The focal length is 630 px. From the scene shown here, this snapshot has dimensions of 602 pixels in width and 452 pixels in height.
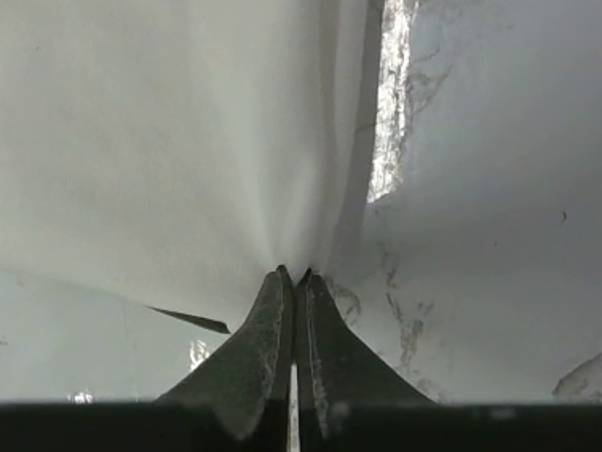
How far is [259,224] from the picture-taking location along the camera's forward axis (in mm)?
151

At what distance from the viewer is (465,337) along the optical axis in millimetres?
144

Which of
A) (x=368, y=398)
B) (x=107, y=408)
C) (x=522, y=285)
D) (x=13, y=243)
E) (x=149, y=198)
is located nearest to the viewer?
(x=107, y=408)

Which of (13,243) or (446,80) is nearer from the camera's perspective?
(446,80)

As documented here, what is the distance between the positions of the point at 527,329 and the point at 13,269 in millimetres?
163

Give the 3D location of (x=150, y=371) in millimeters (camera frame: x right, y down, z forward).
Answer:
(-48, 46, 201)

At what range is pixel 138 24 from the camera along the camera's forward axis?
15.0 centimetres

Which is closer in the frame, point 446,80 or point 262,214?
point 446,80

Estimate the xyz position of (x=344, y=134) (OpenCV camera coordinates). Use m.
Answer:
(0.010, -0.020, 0.137)

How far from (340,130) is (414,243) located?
31mm

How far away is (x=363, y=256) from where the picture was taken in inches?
5.87

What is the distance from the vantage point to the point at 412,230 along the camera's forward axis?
0.463ft

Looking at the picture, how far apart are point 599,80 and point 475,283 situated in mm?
50

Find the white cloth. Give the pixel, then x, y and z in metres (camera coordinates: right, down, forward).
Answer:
[85, 58], at (-0.056, -0.044, 0.162)

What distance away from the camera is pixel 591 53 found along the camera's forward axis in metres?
0.112

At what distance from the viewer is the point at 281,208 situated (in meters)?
0.145

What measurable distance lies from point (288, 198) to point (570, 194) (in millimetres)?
60

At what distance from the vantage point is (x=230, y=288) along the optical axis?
165mm
